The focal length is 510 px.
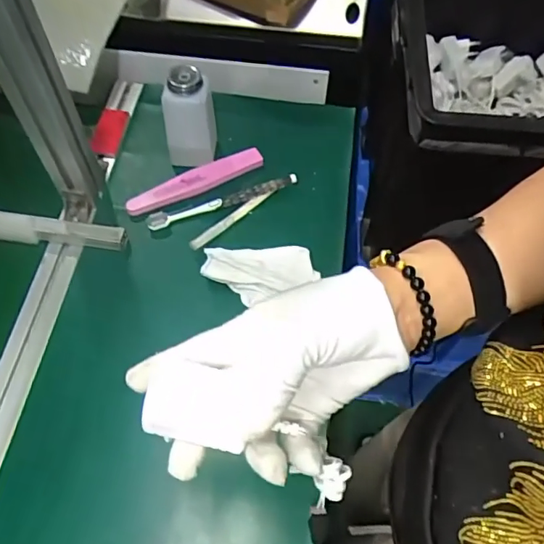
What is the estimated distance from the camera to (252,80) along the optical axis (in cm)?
80.1

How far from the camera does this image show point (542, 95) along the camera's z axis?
2.565ft

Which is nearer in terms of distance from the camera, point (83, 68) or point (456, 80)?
point (83, 68)

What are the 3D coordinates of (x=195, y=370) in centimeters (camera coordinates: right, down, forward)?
(-4.3, 5.5, 28.9)

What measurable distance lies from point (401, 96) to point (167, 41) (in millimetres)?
362

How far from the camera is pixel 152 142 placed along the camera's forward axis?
716mm

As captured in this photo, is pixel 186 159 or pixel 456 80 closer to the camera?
pixel 186 159

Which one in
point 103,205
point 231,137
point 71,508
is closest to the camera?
point 71,508

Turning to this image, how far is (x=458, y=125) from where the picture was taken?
0.486m

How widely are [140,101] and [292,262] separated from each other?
34.1 centimetres

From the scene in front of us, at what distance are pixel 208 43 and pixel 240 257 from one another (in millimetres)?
372

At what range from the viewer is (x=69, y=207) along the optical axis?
598 millimetres

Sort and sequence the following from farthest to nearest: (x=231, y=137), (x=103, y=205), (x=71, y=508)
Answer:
1. (x=231, y=137)
2. (x=103, y=205)
3. (x=71, y=508)

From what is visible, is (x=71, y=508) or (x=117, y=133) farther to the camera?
(x=117, y=133)

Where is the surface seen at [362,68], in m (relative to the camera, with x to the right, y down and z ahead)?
(0.133, -0.301, 0.761)

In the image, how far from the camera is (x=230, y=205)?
609 millimetres

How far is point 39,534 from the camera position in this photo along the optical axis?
49.5 centimetres

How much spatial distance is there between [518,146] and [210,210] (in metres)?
0.333

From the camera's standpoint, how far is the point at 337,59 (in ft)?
2.436

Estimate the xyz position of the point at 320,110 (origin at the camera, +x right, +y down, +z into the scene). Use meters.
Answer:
(0.066, -0.217, 0.692)

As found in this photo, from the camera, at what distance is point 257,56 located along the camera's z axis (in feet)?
2.483

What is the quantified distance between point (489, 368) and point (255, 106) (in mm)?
513

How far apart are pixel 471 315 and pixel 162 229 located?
15.30 inches
